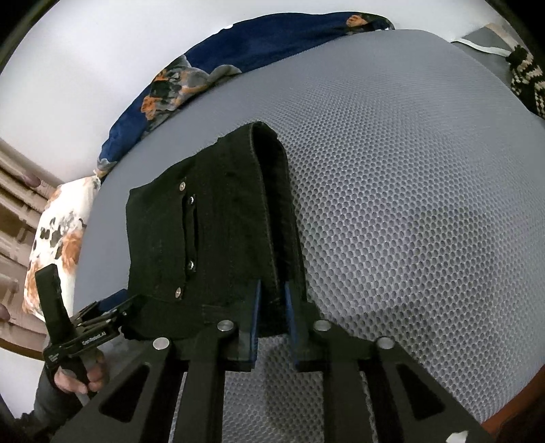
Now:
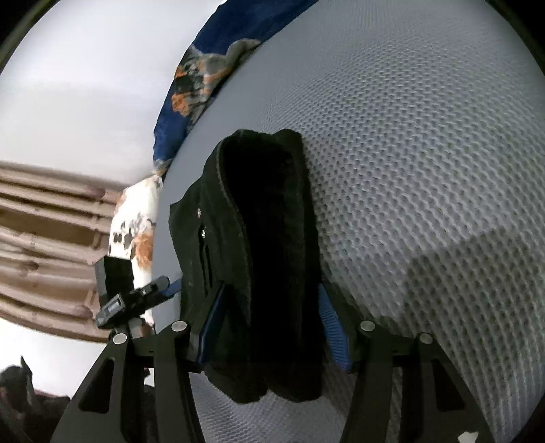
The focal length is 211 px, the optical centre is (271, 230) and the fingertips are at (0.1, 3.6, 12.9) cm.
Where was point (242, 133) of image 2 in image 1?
[263, 123]
